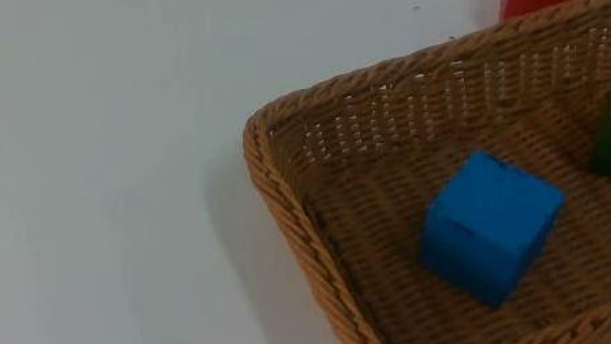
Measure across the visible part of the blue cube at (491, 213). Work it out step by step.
True size ~ 6.8 cm
Edges: (456, 285), (515, 168)
Size in pixels = sqrt((515 - 456)**2 + (285 - 168)**2) = 131 px
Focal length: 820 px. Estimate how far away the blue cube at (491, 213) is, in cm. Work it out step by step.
Distance = focal length * true size / size in pixels = 820 * 6.8 / 131 = 42.6 cm
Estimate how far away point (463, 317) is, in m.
0.436
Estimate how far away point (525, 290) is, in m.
0.445
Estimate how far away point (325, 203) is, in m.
0.490
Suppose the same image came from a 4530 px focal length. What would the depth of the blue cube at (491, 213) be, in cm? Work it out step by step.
Distance = focal length * true size / size in pixels = 4530 * 6.8 / 131 = 235.1 cm
